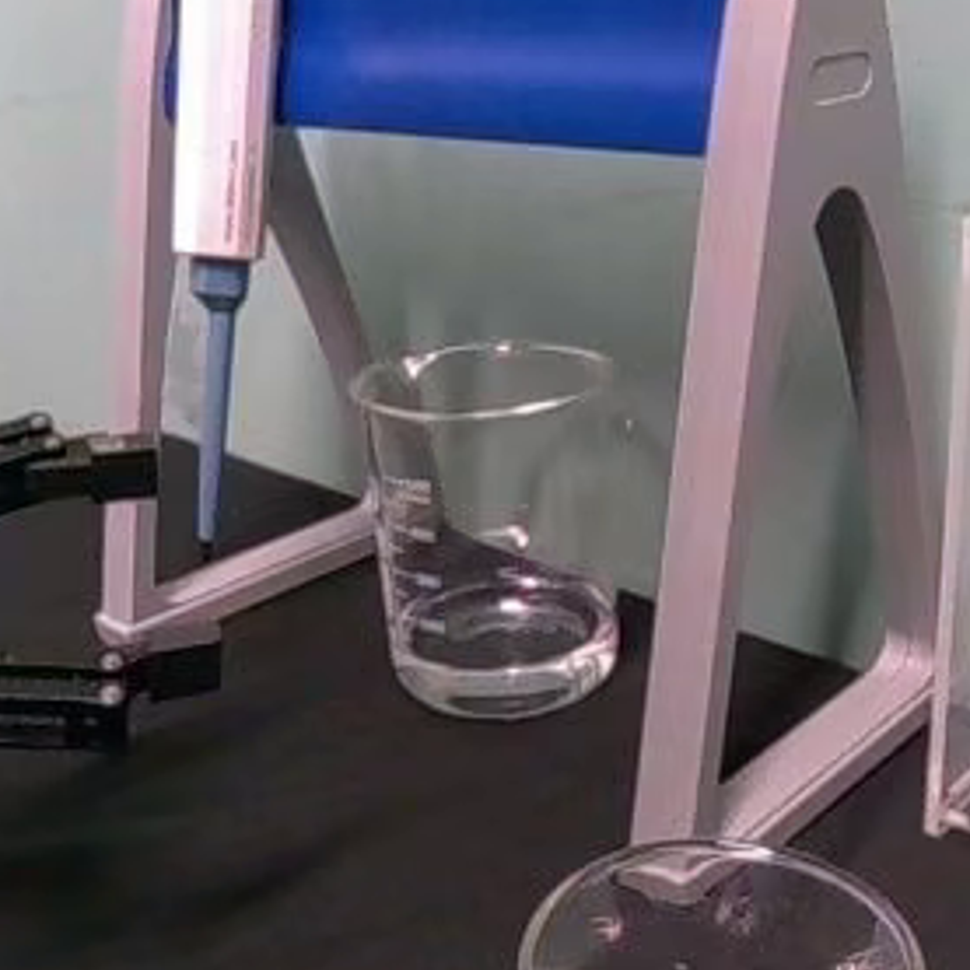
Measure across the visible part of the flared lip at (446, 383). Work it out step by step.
True size ≈ 9.3 cm
Edge pixels: (348, 392), (610, 370)
Size in the image = sqrt((610 - 348)^2 + (392 - 370)^2) = 263 px
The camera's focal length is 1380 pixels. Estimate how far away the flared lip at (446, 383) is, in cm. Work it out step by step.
Distance = focal length * true size / size in the image = 1380 * 9.3 / 263 = 48.8 cm
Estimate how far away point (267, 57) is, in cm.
45.2
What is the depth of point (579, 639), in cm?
50.3
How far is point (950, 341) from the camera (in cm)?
44.8
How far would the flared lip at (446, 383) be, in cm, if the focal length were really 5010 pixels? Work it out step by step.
Distance = focal length * true size / size in the image = 5010 * 9.3 / 263 = 177.2 cm
